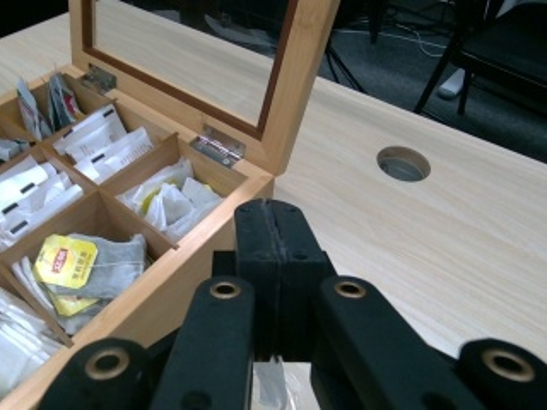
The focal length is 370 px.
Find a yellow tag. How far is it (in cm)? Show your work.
Pixel: (67, 255)
Endpoints: (38, 256), (91, 267)
Span in pixels = sqrt((91 - 38)**2 + (267 - 256)**2) = 54 px
True span ~ 3.2 cm
Depth = focal length * true span / span in pixels = 370 * 3.2 / 54 = 21.9 cm
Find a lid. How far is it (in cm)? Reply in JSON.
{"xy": [221, 69], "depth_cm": 25.0}
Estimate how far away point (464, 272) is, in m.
0.28
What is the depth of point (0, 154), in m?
0.26
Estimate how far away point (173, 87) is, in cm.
28.0
